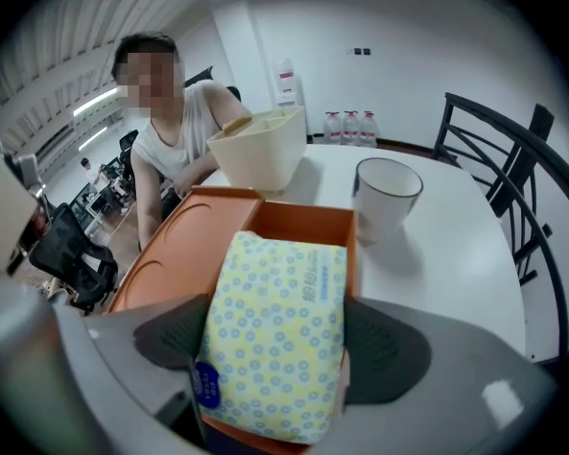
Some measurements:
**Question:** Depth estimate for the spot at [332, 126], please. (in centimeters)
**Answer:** Looking through the camera, the spot at [332, 126] is about 172.3 cm away.

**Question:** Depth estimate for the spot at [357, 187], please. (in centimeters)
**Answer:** Looking through the camera, the spot at [357, 187] is about 14.8 cm away.

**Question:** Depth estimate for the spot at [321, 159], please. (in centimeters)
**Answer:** Looking through the camera, the spot at [321, 159] is about 34.8 cm away.

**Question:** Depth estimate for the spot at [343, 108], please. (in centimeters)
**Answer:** Looking through the camera, the spot at [343, 108] is about 165.5 cm away.

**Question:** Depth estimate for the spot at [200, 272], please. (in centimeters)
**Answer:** Looking through the camera, the spot at [200, 272] is about 13.1 cm away.

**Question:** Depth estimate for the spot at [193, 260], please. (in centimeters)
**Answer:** Looking through the camera, the spot at [193, 260] is about 14.1 cm away.

